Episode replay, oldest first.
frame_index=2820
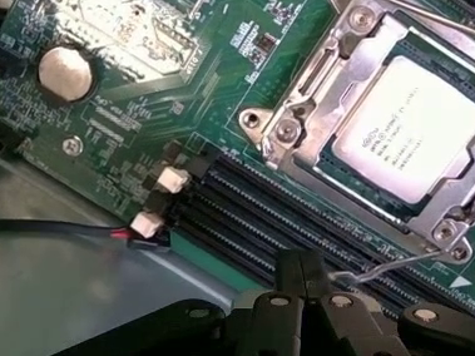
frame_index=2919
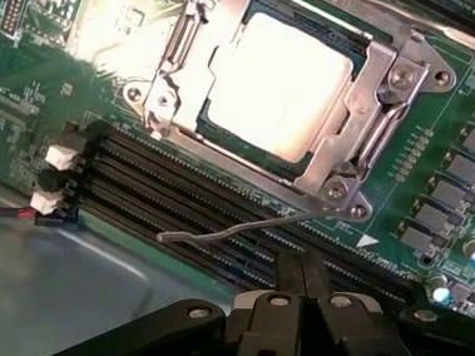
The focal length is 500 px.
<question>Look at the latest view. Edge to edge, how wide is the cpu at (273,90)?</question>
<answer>approximately 1.5 inches</answer>
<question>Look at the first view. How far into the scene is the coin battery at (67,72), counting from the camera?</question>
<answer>approximately 7.0 inches</answer>
